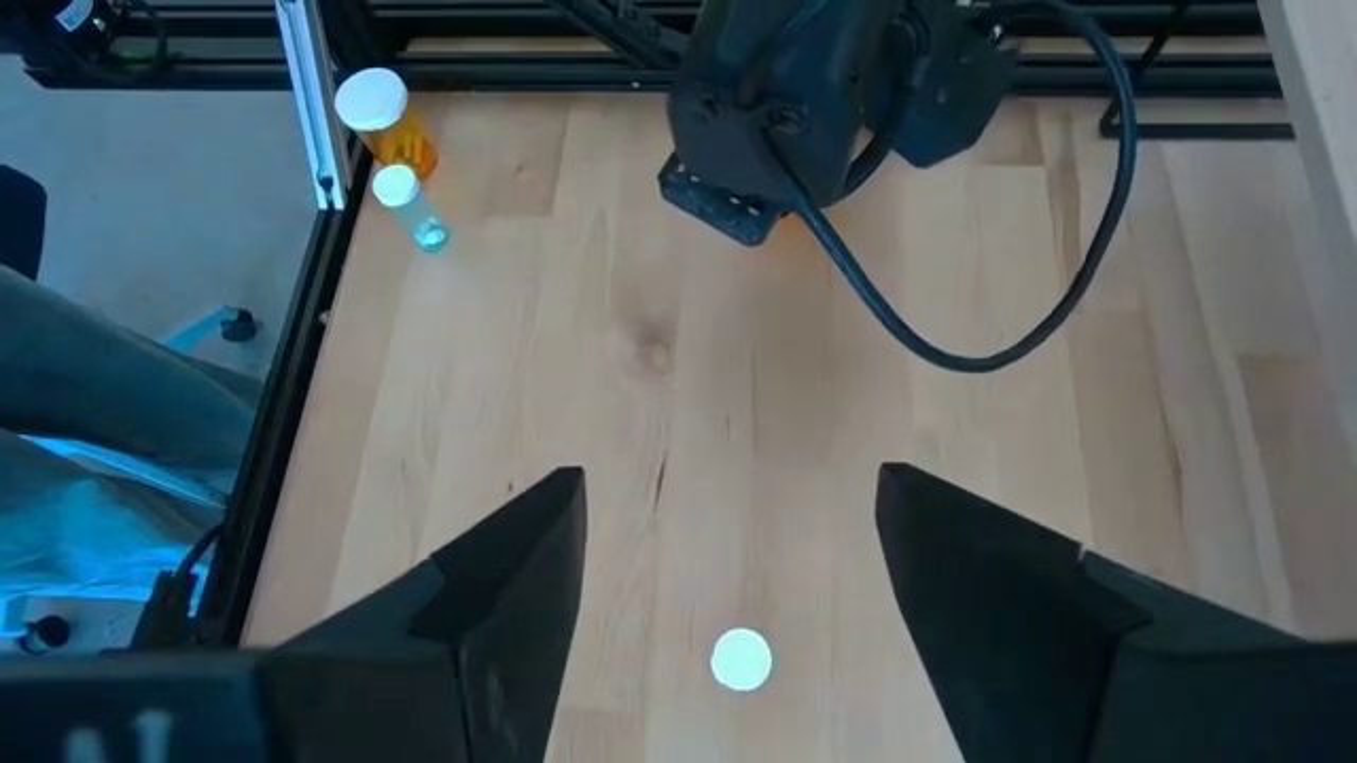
What's the actual width across the white cap at (374,96)?
[a] 0.046 metres
[b] 0.125 metres
[c] 0.076 metres
[a]
Work out how far the white cap at (374,96) is from the camera's viewpoint.
[a] 0.195 metres
[b] 0.292 metres
[c] 0.650 metres
[d] 0.435 metres
[d]
Estimate depth: the bottle at (397,193).
[a] 0.416 metres
[b] 0.192 metres
[a]
